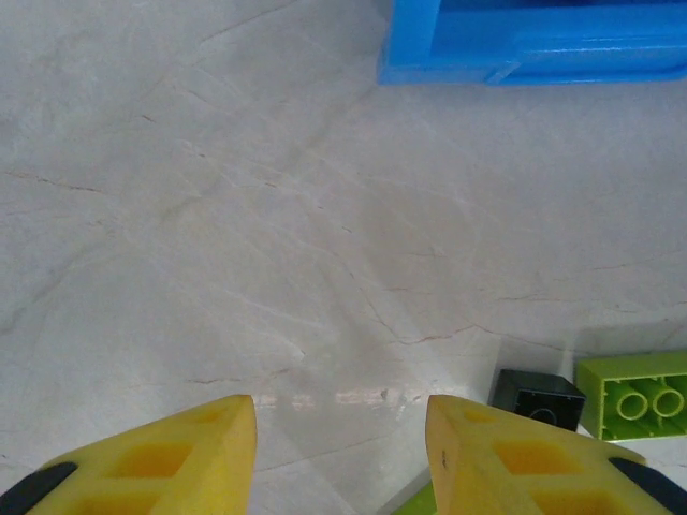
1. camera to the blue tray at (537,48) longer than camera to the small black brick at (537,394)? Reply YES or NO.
NO
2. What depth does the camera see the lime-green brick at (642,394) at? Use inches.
7.4 inches
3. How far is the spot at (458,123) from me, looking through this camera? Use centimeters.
18.3 centimeters
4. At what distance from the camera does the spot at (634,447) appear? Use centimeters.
21.3 centimeters
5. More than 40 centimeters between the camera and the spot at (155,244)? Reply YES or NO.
NO
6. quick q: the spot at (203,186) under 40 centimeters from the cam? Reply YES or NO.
YES
